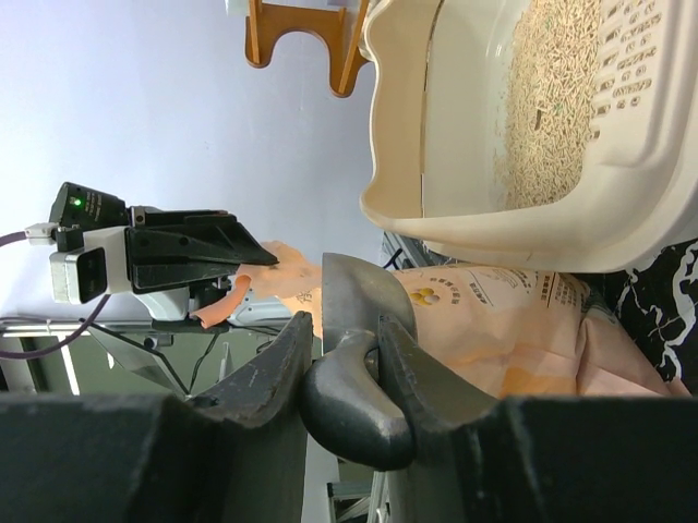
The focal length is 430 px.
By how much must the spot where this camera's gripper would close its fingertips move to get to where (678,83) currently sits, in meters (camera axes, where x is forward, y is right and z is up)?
(0.024, 0.135, 0.094)

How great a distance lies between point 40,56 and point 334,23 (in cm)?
54.3

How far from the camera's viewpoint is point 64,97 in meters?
0.809

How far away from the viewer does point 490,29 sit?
1.557 ft

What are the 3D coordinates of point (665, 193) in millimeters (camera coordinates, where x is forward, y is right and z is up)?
(183, 135, 32)

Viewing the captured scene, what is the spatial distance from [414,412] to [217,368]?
111.6cm

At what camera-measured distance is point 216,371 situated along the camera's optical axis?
1098 mm

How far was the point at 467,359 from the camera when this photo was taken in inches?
10.27

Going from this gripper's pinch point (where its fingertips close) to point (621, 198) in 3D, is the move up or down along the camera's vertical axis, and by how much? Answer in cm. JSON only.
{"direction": "up", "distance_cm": 5.0}

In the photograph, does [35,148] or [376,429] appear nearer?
[376,429]

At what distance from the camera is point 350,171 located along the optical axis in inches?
37.71

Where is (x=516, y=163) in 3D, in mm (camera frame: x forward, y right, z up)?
(439, 168, 106)

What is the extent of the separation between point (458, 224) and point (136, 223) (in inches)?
10.78

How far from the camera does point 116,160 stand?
88.2 cm

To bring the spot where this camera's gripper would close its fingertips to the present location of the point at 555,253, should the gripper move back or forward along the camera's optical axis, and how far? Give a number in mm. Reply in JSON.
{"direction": "forward", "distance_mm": 99}

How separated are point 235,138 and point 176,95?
0.136 m

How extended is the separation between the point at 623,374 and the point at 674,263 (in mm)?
79

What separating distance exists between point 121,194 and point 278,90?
408 mm

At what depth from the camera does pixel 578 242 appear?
0.739 feet

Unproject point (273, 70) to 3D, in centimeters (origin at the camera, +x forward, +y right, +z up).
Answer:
(83.7, -15.8, 38.6)

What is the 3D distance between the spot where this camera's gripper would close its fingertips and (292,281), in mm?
230

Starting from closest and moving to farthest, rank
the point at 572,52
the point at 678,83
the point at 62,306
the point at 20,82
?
the point at 678,83, the point at 572,52, the point at 20,82, the point at 62,306

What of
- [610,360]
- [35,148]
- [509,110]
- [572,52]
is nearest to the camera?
[610,360]

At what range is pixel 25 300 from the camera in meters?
0.984

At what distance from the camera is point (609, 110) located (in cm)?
21.2

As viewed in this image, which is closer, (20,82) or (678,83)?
(678,83)

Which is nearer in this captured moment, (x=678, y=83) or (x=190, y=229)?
(x=678, y=83)
